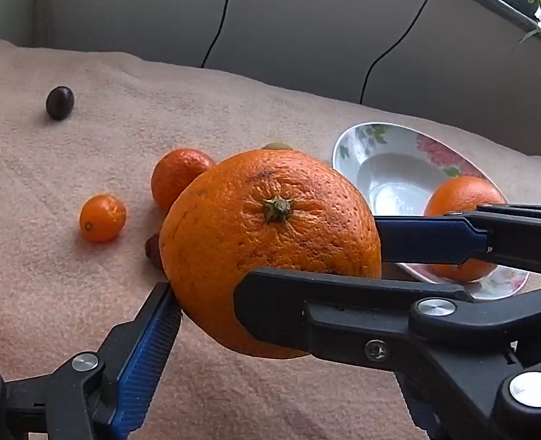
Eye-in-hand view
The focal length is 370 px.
Need depth of the spot at (379, 408) from the camera. Answer: 16.1 centimeters
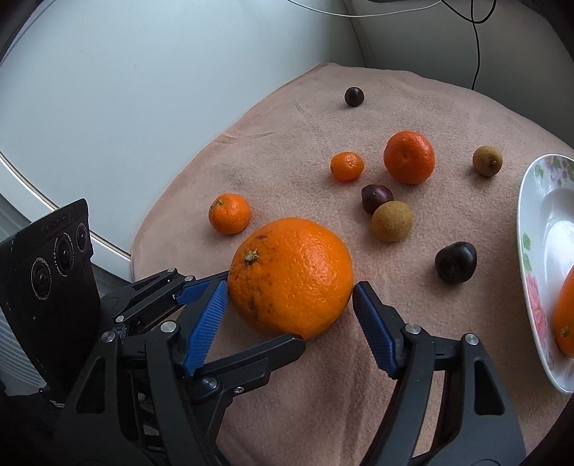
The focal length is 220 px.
Need depth of the spot at (102, 262) from the camera. Answer: 24.9 centimeters
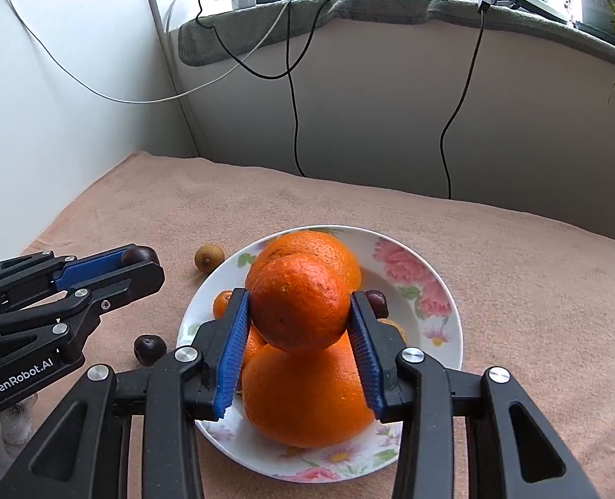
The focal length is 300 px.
Need depth of the spot at (418, 315) from the camera. Answer: 18.3 centimeters
